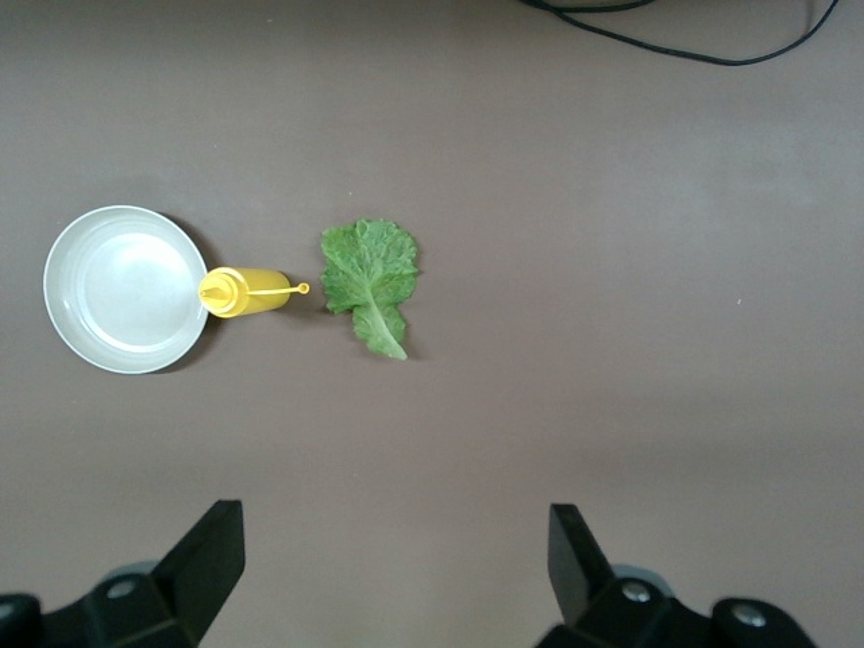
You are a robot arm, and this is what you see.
<question>whats the distance to the yellow squeeze bottle from the gripper fingers</question>
<answer>0.372 metres.</answer>
